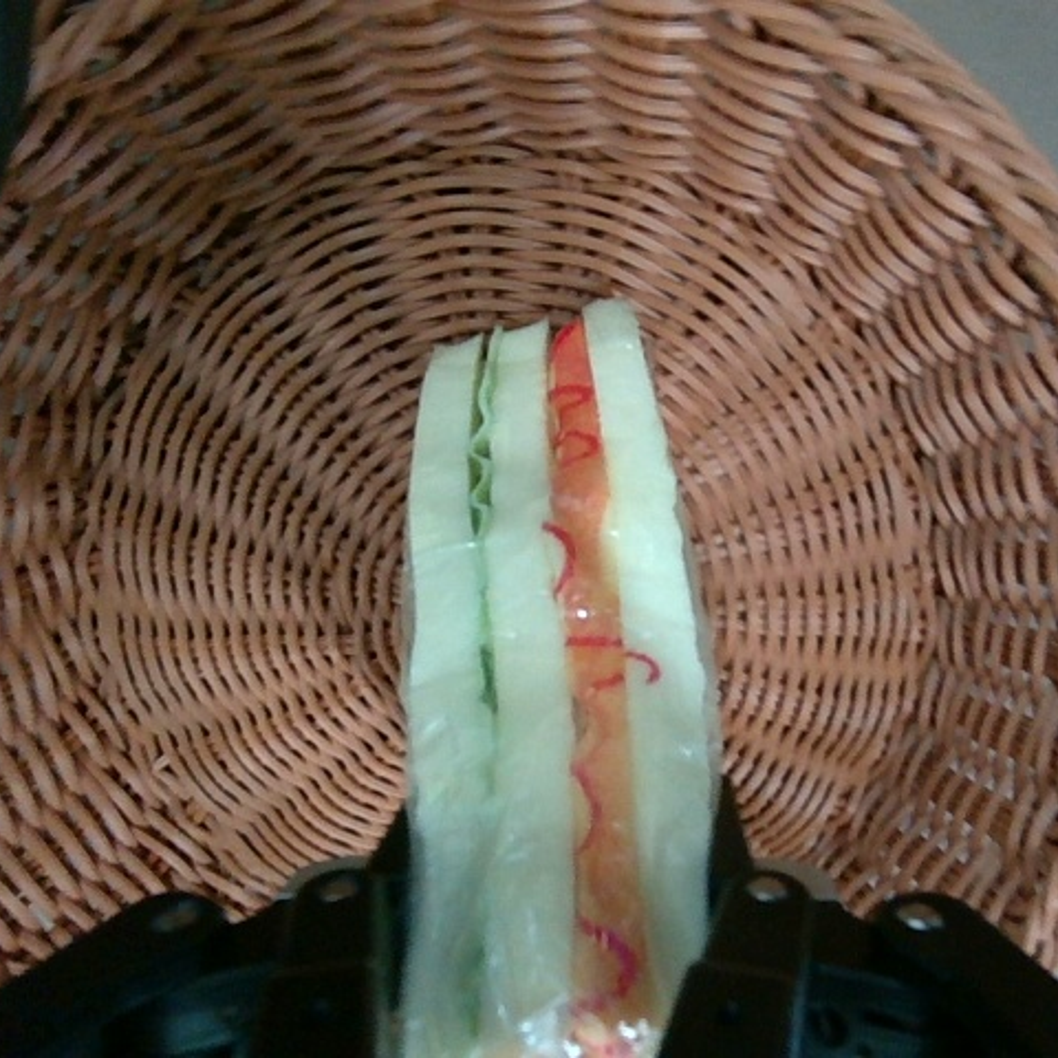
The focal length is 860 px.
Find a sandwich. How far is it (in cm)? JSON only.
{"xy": [560, 704], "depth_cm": 13.6}
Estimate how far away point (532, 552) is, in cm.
14.5
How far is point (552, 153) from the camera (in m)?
0.192
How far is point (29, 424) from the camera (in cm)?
19.3
